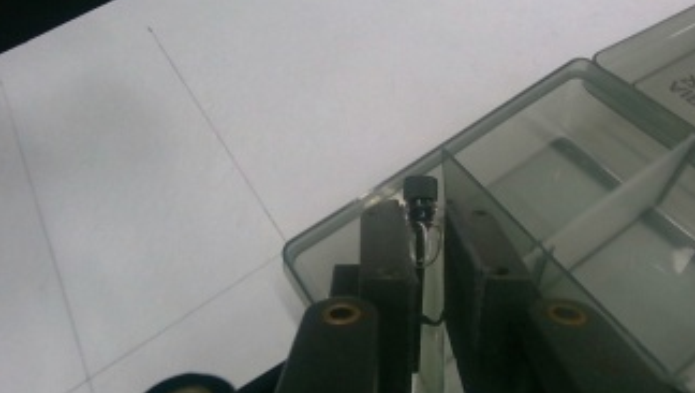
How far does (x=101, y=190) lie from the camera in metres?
0.24

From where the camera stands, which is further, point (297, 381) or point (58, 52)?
point (58, 52)

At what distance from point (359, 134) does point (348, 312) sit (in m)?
0.16

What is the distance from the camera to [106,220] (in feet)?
0.74

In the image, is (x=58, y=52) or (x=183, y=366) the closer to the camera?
(x=183, y=366)

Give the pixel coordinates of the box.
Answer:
[612,211]

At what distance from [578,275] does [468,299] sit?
0.352 ft

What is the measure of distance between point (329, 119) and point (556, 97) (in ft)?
0.35

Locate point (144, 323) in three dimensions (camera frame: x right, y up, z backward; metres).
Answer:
(-0.082, -0.052, -0.192)

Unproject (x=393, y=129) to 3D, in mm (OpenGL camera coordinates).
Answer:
(22, 31, -221)

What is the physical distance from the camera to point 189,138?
0.25 m

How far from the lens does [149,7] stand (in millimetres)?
318

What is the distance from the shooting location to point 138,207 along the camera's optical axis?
22.8 cm

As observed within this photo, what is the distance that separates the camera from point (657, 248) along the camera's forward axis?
16.3 cm

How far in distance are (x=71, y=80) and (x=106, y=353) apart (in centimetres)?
18.0

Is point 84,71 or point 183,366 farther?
point 84,71

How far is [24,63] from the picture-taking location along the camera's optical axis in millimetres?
311

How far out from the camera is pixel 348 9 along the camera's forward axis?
276 millimetres
